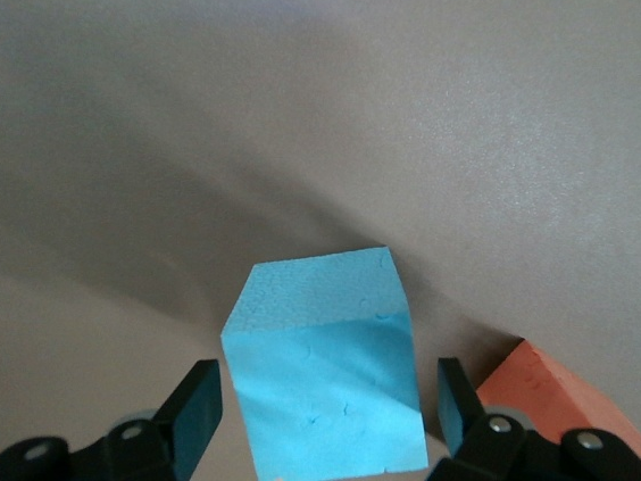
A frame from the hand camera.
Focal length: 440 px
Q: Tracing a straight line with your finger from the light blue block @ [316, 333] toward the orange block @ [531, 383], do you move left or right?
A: right
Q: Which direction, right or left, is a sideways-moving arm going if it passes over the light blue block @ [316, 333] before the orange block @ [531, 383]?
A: right
